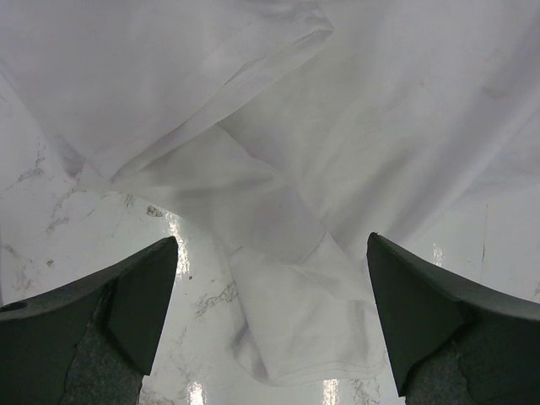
How far past the fingertips, in the pointing direction, is the white cloth at column 394, row 126?
~10.1 cm
sideways move needed to align with the white cloth at column 394, row 126?
right 8.3 cm
